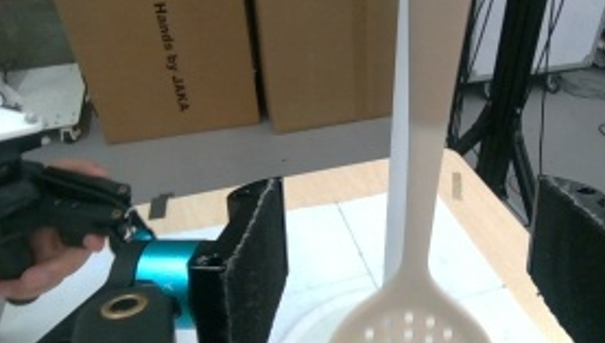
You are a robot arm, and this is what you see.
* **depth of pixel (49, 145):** 208.3 centimetres.
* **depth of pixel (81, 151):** 203.4 centimetres.
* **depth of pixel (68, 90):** 232.2 centimetres.
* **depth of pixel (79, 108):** 216.0 centimetres.
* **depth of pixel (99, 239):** 32.5 centimetres.
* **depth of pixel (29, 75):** 248.1 centimetres.
